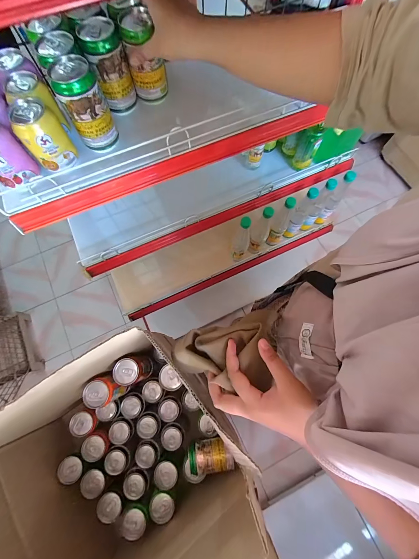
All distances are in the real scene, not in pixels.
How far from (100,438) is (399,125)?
840mm

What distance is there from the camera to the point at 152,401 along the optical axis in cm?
64.1

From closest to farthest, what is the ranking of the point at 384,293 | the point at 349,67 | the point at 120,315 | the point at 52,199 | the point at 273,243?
the point at 384,293, the point at 349,67, the point at 52,199, the point at 273,243, the point at 120,315

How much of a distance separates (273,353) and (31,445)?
0.644 metres

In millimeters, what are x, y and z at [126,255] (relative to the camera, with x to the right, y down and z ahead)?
(-228, -66, 652)

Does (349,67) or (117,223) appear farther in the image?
(117,223)

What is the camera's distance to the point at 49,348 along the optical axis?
119.4 centimetres

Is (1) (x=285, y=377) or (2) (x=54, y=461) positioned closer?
(1) (x=285, y=377)

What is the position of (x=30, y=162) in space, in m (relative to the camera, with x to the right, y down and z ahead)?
(-0.291, -0.190, 0.384)

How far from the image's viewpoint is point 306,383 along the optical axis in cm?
33.6

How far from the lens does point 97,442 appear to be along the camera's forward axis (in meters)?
0.601

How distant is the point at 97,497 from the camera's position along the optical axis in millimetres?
573

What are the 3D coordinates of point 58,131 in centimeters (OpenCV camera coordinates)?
(-24.2, -23.6, 37.8)

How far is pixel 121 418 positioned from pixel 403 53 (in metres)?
0.822

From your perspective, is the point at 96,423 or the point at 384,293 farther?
the point at 96,423

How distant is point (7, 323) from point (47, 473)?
0.858 m

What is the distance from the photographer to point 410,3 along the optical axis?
0.231 m

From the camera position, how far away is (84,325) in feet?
3.985

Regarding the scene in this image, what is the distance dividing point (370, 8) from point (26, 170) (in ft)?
1.633

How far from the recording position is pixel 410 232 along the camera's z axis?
174 mm

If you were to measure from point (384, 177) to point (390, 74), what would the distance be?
1621mm

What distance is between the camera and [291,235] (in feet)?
2.902

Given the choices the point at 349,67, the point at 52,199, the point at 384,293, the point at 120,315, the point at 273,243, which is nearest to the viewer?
the point at 384,293
